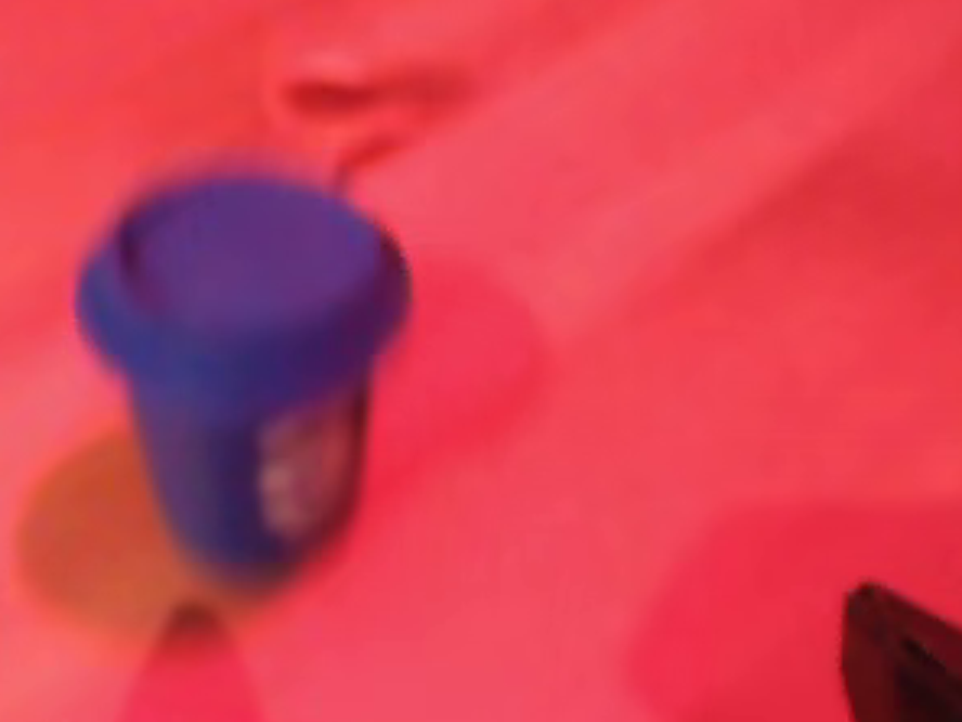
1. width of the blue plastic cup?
Approximately 3.1cm
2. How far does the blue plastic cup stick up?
Approximately 4.2cm
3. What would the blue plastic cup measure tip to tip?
Approximately 4.4cm
